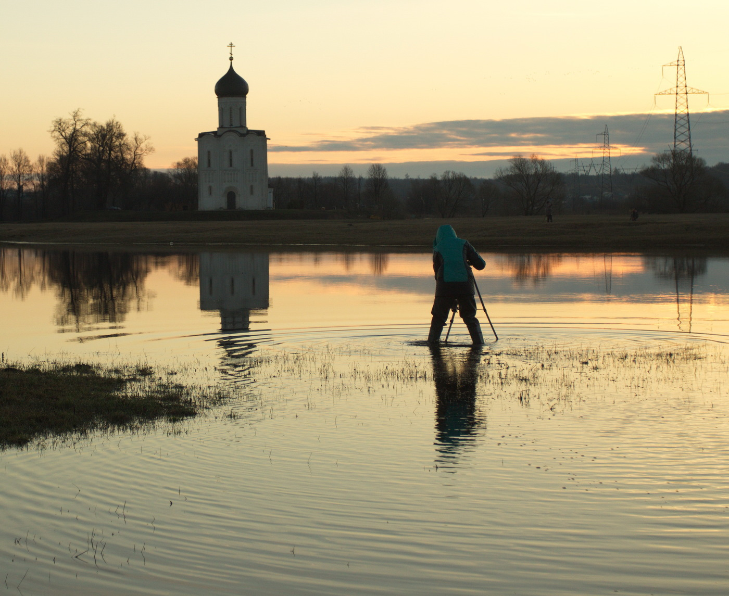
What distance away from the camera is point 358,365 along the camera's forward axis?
41.6ft

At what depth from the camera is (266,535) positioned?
5895mm

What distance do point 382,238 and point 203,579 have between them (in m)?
55.3

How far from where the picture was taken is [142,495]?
6711mm

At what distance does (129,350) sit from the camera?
14.3 metres

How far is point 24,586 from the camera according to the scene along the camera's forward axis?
5.14 metres

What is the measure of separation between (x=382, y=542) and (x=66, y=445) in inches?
152

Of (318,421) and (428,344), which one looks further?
(428,344)

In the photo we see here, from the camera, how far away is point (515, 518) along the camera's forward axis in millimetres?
6164

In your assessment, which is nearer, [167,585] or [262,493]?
[167,585]

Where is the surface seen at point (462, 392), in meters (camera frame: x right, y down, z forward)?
(1.25, 1.21, 10.62)

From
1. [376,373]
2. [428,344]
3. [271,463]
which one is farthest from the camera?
[428,344]

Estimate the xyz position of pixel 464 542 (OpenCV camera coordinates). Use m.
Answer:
(0.69, 1.69, 5.76)

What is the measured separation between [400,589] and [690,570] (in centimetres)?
186

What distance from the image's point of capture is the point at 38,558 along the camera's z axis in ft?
18.1

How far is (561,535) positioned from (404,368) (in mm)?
6645

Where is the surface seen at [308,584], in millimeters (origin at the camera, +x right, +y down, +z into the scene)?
(-349, 1769, 5152)

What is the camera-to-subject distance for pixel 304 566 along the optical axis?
17.7ft

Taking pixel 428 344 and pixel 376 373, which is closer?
pixel 376 373

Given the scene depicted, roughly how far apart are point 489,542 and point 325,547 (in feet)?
3.70

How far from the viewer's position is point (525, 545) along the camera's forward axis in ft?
18.7

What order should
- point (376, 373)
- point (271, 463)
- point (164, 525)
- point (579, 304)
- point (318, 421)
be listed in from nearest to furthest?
point (164, 525)
point (271, 463)
point (318, 421)
point (376, 373)
point (579, 304)

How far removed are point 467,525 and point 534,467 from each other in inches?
61.1
